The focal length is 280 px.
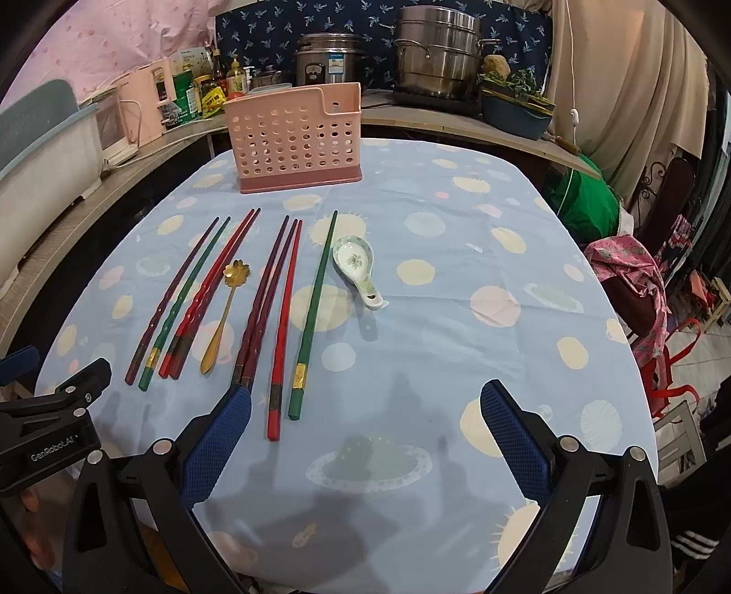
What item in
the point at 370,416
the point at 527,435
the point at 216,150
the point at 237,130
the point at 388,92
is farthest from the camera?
the point at 388,92

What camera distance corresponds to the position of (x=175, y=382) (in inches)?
7.07

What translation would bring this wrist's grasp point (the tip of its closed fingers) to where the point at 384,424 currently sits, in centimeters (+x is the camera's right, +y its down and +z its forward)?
(0.9, 3.8, 3.9)

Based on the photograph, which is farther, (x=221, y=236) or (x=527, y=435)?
(x=221, y=236)

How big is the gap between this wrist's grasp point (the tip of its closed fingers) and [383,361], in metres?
0.070

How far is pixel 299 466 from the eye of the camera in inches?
5.88

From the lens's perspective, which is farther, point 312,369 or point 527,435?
point 312,369

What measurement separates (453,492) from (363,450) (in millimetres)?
62

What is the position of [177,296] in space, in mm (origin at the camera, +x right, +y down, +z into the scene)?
(-190, -11, 237)

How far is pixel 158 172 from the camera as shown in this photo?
19.01 inches

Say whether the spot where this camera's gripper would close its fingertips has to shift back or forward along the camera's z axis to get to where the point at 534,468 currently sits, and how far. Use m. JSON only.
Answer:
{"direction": "back", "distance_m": 0.067}

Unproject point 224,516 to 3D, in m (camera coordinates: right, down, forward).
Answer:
(-0.088, 0.129, 0.122)

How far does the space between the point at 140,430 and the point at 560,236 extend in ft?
1.678

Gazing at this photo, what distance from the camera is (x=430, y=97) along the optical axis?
65.5cm

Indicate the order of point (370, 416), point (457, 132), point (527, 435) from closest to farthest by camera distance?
point (527, 435) → point (370, 416) → point (457, 132)

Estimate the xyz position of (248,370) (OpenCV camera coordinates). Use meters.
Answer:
(-0.085, 0.045, 0.186)

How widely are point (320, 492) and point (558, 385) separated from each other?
188 mm

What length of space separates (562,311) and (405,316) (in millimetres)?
159

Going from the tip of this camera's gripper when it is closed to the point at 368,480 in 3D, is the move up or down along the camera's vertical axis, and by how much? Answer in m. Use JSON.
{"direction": "down", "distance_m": 0.066}

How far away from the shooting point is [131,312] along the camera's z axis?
22.1 cm

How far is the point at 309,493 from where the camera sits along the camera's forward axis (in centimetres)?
13.9

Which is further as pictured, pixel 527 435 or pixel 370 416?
pixel 370 416

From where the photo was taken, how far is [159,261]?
27.3 centimetres

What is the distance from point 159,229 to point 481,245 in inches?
16.90

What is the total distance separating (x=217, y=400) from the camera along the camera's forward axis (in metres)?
0.174

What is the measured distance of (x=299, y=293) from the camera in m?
0.240

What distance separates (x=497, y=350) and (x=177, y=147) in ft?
2.154
